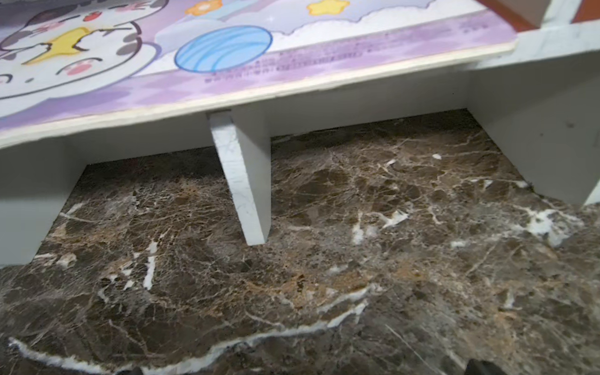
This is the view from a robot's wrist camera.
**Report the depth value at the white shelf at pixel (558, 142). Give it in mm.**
192 millimetres

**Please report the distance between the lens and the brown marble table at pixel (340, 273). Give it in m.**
0.196 metres

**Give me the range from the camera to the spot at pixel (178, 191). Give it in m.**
0.268 metres

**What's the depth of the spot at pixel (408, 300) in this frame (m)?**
0.179 metres

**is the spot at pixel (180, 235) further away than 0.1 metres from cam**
yes

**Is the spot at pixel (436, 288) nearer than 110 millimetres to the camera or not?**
no

